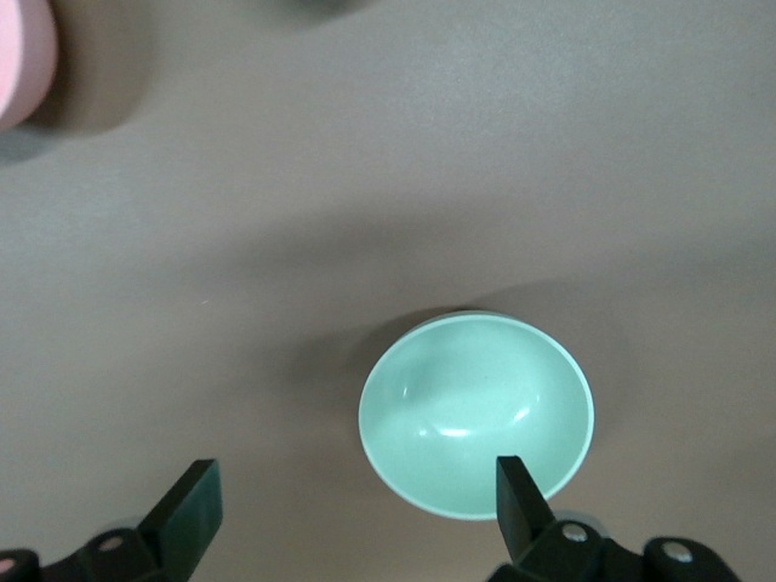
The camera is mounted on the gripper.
The horizontal offset in the image from the tool tip to the green bowl near (477, 412) is 2.8 in to the right.
Projected onto the approach axis, the distance from the fingertips to the green bowl near (477, 412) comes to 6.2 in.
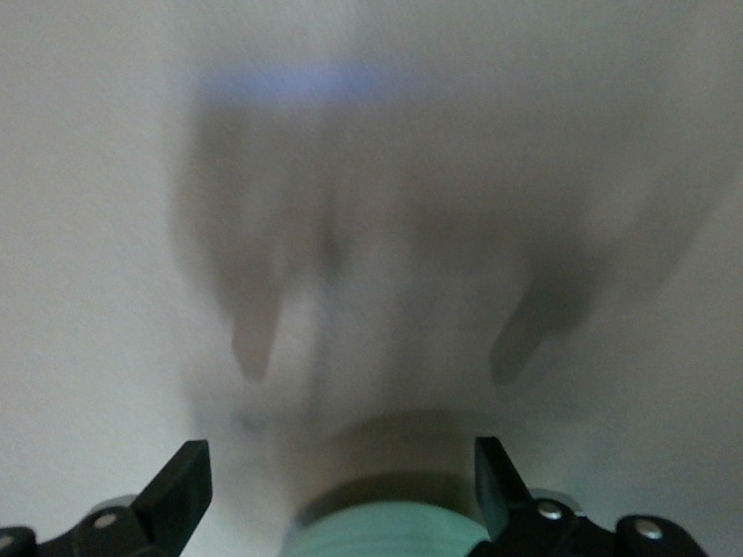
The horizontal offset in the image from the tool tip to the green bowl near (389, 535) is 0.7 in to the right.
Projected onto the approach axis, the distance from the fingertips to the green bowl near (389, 535) comes to 0.3 in.
